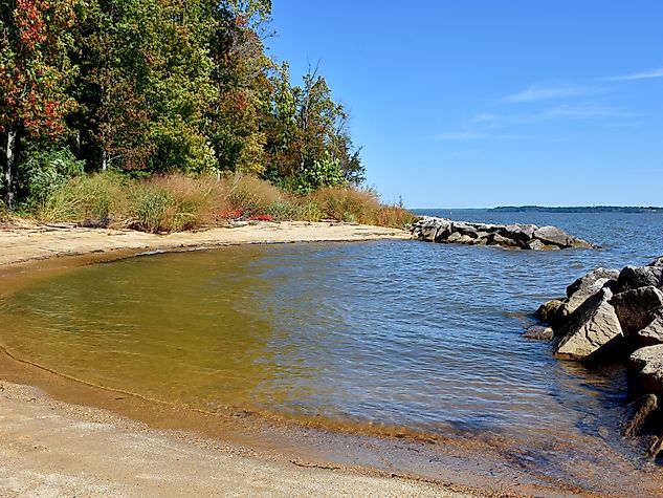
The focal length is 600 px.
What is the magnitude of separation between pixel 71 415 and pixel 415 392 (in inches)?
111

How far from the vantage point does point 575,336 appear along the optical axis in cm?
698

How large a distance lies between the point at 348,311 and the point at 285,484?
614cm

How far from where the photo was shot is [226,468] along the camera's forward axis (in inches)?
128

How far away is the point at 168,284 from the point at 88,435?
23.9ft

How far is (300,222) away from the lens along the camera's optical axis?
1053 inches

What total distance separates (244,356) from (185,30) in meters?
22.9

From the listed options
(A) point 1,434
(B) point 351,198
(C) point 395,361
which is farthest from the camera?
(B) point 351,198

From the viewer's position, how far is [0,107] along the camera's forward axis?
1761 centimetres

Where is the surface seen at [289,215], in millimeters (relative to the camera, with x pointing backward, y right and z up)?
(-27119, -1922, 1524)

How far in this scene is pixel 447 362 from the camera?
6.42 meters

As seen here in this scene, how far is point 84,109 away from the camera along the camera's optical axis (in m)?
22.7

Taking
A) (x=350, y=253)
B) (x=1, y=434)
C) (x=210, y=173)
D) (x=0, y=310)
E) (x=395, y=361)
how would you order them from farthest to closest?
(x=210, y=173) > (x=350, y=253) > (x=0, y=310) > (x=395, y=361) > (x=1, y=434)

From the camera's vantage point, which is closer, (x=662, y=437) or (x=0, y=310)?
(x=662, y=437)

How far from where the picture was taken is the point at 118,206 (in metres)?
18.9

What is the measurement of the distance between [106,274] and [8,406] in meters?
8.00

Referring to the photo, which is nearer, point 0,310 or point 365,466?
point 365,466

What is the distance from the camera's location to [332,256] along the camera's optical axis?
58.1ft

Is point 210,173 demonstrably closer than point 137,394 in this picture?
No

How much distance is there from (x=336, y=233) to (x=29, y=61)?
1299 centimetres

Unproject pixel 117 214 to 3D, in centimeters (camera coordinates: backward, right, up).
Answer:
(-1894, -692, 112)

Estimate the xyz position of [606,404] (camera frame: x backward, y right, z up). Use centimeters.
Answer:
(-534, 237, -134)

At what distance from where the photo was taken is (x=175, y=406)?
4.50 metres
